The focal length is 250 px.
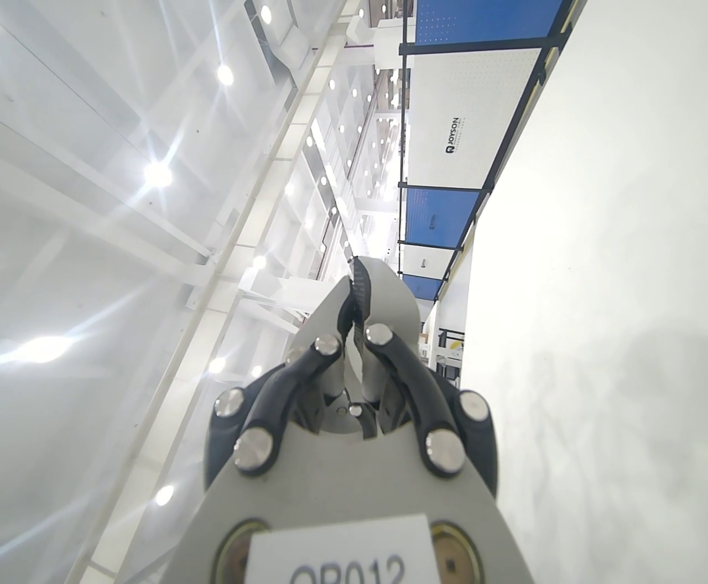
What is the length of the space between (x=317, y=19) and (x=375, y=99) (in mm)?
1785

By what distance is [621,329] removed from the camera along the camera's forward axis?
0.158 m

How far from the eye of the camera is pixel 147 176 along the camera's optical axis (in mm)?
2769

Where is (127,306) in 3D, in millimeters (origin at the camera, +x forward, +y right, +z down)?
(2789, -2735, 363)

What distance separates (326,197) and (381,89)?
2.846 meters

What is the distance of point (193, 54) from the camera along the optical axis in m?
2.983

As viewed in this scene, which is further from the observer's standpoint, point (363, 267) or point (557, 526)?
point (557, 526)

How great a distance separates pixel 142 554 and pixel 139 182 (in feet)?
14.625

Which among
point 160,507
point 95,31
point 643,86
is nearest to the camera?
point 643,86

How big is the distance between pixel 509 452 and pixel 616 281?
0.744 ft

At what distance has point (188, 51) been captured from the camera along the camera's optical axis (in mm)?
2933

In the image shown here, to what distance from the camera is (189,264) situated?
3.314m

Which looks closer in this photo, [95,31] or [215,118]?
[95,31]

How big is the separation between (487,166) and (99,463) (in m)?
5.375

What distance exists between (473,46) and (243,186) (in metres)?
3.375

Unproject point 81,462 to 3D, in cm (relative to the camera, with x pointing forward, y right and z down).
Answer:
(258.1, -306.7, 200.3)

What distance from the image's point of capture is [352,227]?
587.4 cm

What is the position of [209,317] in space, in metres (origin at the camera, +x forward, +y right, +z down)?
(3.299, -2.148, 0.587)

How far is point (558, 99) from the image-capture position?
28.4 cm

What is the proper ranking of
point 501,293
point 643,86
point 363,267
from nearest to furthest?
point 363,267 < point 643,86 < point 501,293

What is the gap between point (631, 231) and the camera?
0.162 meters

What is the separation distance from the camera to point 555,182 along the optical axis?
0.264m

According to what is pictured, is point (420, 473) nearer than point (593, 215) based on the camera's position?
Yes
